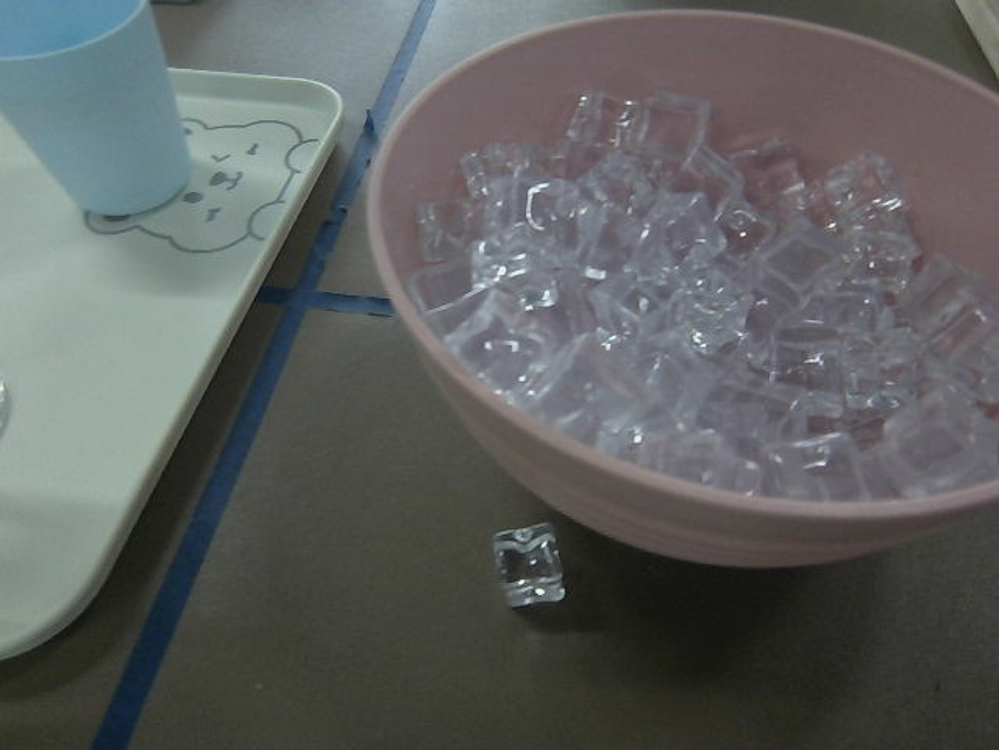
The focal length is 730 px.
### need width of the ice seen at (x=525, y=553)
2.0 cm

